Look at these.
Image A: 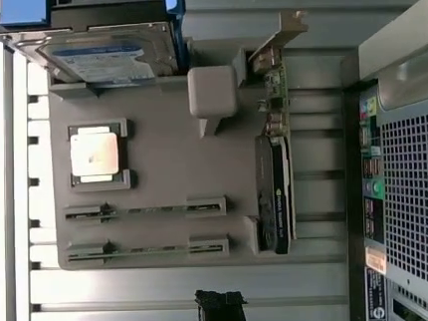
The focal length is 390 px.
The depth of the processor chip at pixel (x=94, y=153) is 13.7in.
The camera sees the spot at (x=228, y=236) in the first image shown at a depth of 14.4in.
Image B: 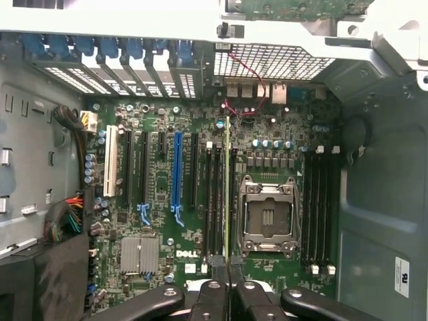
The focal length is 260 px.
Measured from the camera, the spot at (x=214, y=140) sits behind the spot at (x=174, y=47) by 4.5in.
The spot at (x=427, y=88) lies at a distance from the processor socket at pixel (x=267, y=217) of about 8.1in.
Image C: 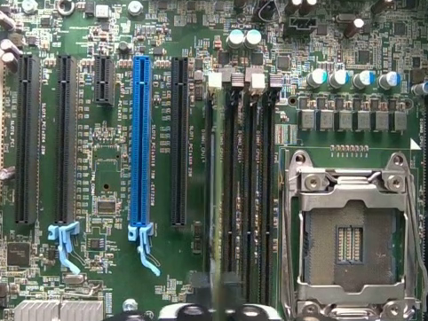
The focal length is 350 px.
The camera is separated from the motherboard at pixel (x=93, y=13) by 7.4in.
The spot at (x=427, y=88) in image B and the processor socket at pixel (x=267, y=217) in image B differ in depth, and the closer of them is the spot at (x=427, y=88) in image B.
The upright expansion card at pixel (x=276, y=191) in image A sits 11.6in from the camera.
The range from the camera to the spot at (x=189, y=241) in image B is 13.1in.
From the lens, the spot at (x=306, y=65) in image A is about 15.1in away.
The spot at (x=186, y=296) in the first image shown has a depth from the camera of 14.7in.
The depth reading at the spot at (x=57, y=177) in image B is 11.1in.
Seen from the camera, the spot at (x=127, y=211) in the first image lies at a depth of 14.1in.
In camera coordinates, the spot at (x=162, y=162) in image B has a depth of 13.1in.
